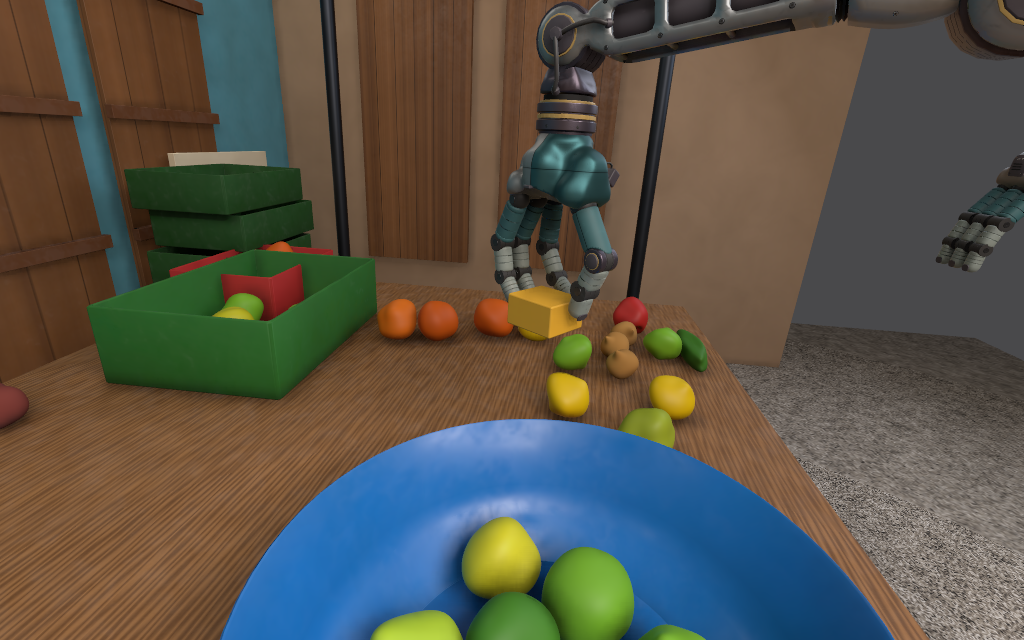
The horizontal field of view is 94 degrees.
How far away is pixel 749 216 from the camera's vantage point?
3.102m

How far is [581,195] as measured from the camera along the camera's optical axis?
63.9 cm

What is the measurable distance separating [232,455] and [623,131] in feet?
9.190

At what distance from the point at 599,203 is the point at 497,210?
8.687ft

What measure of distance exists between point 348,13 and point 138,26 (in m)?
1.276

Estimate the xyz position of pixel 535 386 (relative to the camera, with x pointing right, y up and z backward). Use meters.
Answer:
(0.063, -0.177, -1.286)

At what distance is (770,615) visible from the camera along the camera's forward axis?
59.1 cm

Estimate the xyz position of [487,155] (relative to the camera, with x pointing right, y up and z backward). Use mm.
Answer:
(-159, 1069, -3133)

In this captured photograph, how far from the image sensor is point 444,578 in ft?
2.277

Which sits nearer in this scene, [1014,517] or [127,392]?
[127,392]

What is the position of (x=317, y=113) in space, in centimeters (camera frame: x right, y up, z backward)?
(-127.0, 134.8, -314.9)

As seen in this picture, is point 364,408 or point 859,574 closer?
point 859,574

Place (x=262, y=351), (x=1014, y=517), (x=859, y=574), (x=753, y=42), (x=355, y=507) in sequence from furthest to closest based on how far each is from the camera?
(x=753, y=42) → (x=1014, y=517) → (x=262, y=351) → (x=859, y=574) → (x=355, y=507)

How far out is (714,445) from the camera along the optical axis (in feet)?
3.514

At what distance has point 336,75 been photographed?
2.532 metres

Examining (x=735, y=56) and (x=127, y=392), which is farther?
(x=735, y=56)

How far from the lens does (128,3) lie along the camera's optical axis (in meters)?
1.927

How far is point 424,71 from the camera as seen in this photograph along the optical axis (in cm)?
295.4

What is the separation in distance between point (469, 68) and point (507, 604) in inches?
118.72

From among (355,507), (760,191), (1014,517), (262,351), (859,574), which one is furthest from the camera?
(760,191)

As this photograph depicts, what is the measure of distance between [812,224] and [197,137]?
3.539 meters

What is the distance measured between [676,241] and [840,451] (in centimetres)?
152.0

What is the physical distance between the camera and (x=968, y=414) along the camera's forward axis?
2.932 meters
